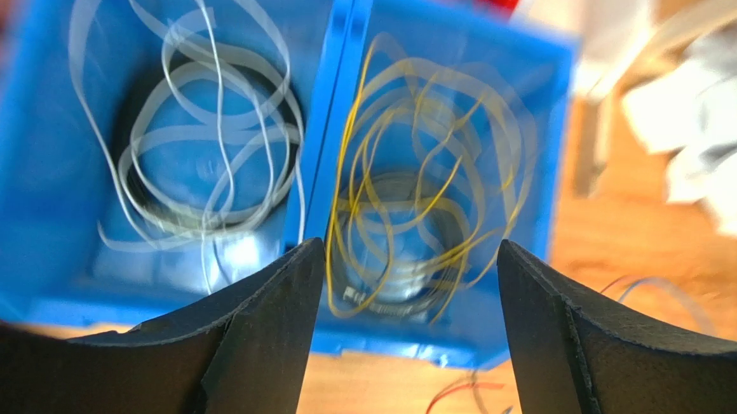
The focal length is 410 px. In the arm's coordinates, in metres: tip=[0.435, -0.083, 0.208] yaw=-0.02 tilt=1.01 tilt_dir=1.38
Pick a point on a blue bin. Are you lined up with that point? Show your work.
Blue bin: pixel (455, 37)
Going straight down, the gripper lands at: (347, 247)
Error right in the image ≈ 0.059 m
Error up in the image ≈ 0.144 m
Image right, in the arm's axes = (cos(yaw), sin(yaw)) = (cos(-0.02), sin(-0.02)) = (1.000, -0.020)
Image up, in the arm's axes = (-sin(yaw), cos(yaw)) = (0.020, 1.000)
Move = error right × image right + error up × image up = 0.059 × (1.000, -0.020) + 0.144 × (0.020, 1.000) = (0.062, 0.143) m
Target = tip + move = (0.435, -0.083) + (0.062, 0.143) = (0.497, 0.060) m
Distance to move = √(0.062² + 0.143²) = 0.156 m
Lined up (within 0.02 m)? 0.156 ≥ 0.02, so no
